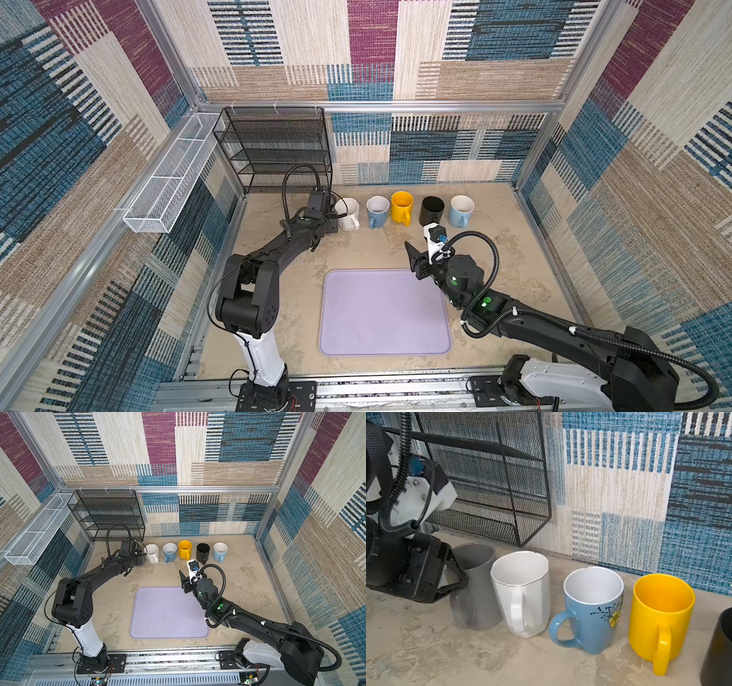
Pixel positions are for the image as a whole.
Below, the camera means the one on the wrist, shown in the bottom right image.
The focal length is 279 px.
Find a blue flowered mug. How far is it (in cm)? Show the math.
Position in the image: (593, 610)
Opposite edges: (575, 647), (602, 567)
Apparent span = sqrt((602 - 575)^2 + (647 - 567)^2) = 84 px
Physical span: about 11.8 cm
Depth = focal length * physical span / apparent span = 279 * 11.8 / 84 = 39.2 cm
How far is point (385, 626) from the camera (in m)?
0.484
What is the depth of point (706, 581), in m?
0.562
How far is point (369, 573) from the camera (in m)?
0.259
